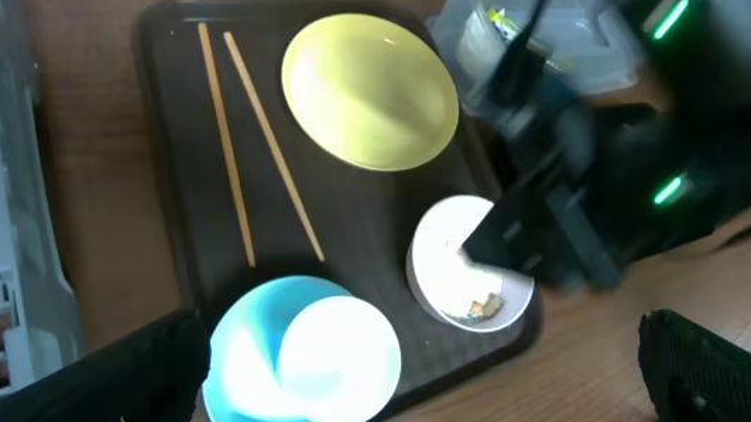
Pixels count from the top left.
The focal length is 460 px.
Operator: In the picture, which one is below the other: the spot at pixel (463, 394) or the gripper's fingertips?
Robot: The spot at pixel (463, 394).
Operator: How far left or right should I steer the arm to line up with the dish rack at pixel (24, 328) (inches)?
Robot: 7.5 inches to the left.
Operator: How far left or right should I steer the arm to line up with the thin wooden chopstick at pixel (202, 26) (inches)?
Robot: 8.2 inches to the left.
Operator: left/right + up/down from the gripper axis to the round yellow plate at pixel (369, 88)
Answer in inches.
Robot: 2.2 inches to the left, then 2.3 inches down.
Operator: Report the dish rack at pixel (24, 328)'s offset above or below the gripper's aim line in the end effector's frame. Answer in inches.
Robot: 3.6 inches down.
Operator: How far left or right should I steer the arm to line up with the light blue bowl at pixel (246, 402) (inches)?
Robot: 4.9 inches to the left.
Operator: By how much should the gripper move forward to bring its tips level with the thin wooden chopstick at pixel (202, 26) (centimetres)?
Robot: About 38.0 centimetres.
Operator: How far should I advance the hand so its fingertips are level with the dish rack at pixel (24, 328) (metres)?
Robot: About 0.093 metres.
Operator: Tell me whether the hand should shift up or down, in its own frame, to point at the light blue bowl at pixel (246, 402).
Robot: Down.
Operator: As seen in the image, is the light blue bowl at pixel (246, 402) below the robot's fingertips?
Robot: Yes.
